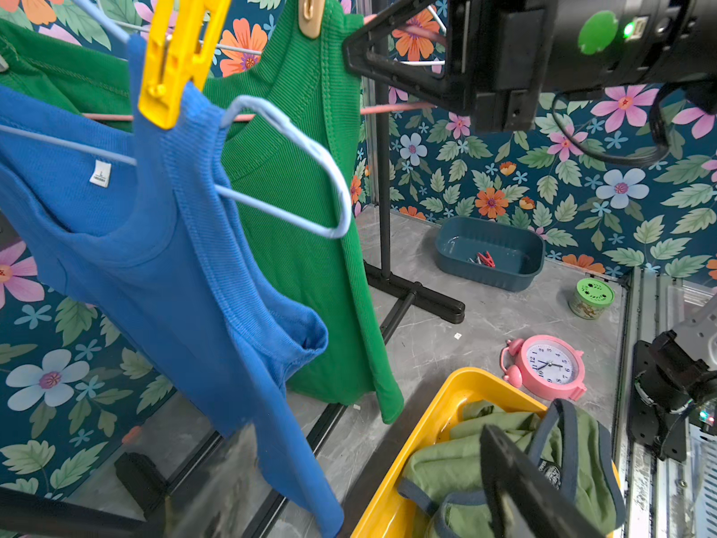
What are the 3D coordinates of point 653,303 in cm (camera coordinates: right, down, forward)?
(66.2, 7.2, 64.0)

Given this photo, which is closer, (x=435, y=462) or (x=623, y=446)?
(x=435, y=462)

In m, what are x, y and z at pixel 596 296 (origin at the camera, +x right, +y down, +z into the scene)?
(0.505, 0.054, 0.612)

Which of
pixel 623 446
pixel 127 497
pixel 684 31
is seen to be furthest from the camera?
pixel 127 497

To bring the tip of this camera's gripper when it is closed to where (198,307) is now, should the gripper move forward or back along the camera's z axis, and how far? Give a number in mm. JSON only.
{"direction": "forward", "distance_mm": 108}

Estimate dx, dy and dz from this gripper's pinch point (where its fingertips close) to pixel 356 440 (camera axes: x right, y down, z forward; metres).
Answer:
(-0.007, 0.228, 0.427)

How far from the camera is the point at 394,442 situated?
1.679 feet

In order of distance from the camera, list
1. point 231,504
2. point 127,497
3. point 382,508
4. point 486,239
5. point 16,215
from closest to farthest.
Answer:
point 231,504
point 16,215
point 382,508
point 127,497
point 486,239

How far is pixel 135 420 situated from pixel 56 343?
215 millimetres

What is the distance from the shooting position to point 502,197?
816 mm

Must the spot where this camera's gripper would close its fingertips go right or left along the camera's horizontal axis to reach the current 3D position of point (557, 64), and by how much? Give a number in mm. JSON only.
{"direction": "right", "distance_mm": 95}

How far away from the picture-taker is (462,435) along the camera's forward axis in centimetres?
46.4

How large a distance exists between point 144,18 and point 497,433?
600mm

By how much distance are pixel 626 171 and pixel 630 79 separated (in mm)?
652

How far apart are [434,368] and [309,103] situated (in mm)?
527

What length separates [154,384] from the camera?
0.597m

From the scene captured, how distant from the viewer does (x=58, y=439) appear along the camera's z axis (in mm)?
492

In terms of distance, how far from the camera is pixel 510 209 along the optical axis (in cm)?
82.1

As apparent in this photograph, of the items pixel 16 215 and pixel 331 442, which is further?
pixel 331 442

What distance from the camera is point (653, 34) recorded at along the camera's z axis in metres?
0.135

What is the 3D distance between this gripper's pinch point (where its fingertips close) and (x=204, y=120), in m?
0.137

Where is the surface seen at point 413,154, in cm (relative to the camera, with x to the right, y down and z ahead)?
(16.7, -32.3, 90.4)

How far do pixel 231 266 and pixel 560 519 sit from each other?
0.165 metres

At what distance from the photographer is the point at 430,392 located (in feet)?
1.858

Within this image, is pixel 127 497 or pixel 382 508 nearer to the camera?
pixel 382 508

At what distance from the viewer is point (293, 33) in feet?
0.607

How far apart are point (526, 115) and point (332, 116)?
116 mm
